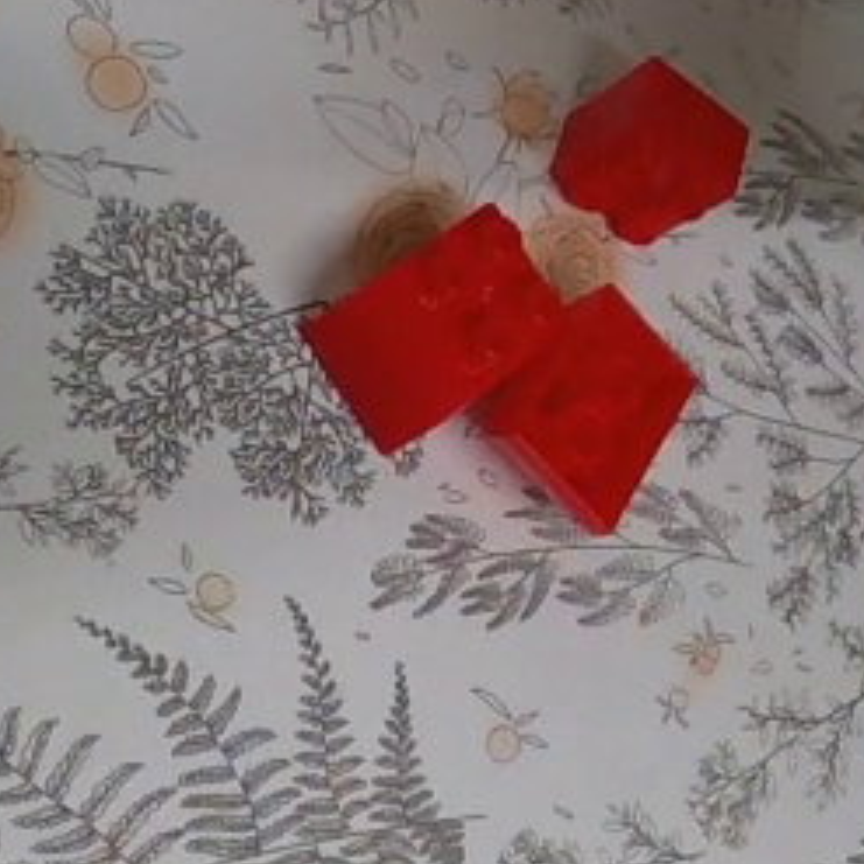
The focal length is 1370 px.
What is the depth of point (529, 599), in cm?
30.3
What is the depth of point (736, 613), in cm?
33.5
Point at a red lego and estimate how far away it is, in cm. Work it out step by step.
Position in the image: (652, 155)
Opposite edges: (585, 106), (715, 207)
Span in pixels = sqrt((715 - 585)^2 + (207 - 106)^2) = 165 px
True span: about 3.8 cm
Depth = focal length * true span / span in pixels = 1370 * 3.8 / 165 = 31.6 cm
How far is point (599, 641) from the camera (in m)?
0.311
